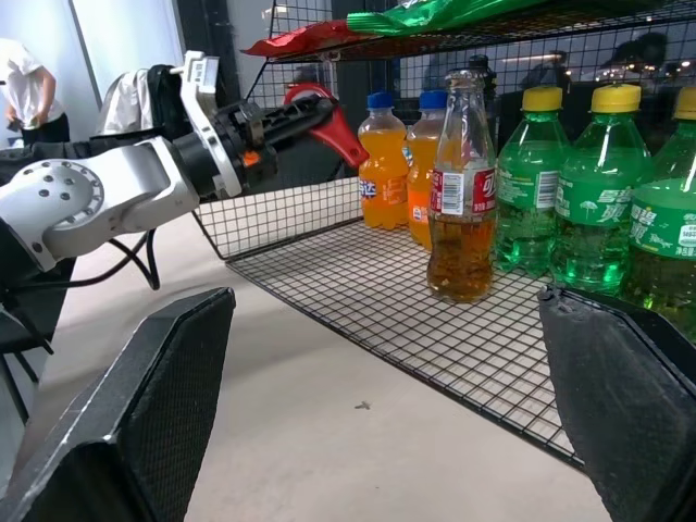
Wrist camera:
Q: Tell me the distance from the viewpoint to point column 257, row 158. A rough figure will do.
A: Roughly 13 in.
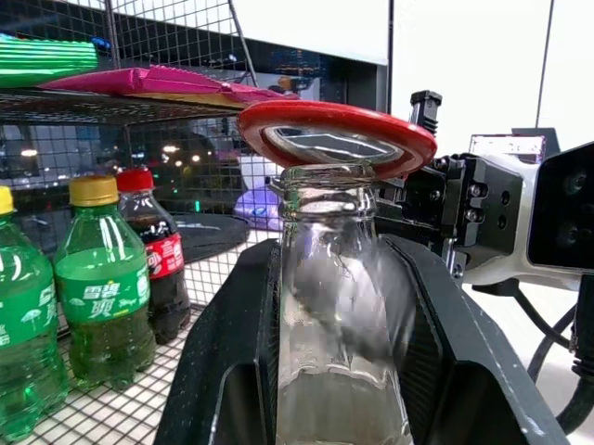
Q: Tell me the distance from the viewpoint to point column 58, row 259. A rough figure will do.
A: Roughly 10 in.
